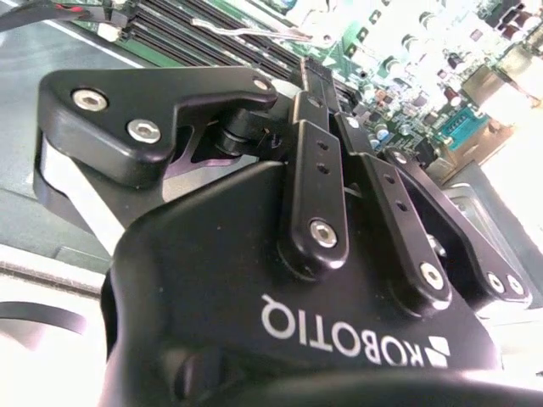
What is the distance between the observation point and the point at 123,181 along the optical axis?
0.070 meters

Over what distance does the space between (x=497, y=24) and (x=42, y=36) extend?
0.791ft

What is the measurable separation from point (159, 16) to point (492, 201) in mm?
214

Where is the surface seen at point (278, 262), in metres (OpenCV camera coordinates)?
(0.001, 0.011, 0.063)

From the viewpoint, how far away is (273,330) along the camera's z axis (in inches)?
2.07

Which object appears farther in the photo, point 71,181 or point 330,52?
point 330,52

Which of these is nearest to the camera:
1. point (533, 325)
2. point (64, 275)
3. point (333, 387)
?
point (333, 387)

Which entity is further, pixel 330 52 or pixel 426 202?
pixel 330 52

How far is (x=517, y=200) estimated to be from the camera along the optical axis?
18.1 centimetres

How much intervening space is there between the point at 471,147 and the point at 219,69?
0.611 feet

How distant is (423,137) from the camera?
23.7 centimetres

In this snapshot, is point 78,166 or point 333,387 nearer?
point 333,387

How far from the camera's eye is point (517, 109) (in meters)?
0.189

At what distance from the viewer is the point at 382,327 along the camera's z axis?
62 millimetres

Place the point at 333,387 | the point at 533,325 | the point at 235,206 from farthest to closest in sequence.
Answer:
the point at 533,325 → the point at 235,206 → the point at 333,387

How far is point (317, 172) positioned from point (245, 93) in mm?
36

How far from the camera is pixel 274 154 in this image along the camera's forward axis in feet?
0.348

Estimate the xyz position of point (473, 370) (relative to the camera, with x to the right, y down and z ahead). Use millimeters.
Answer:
(39, 32, 64)

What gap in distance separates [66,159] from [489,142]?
0.226 metres

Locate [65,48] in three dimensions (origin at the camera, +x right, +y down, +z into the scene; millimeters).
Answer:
(-107, -81, 175)

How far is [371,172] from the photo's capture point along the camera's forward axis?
9.1 cm

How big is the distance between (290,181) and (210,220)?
22mm

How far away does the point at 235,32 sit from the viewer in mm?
189
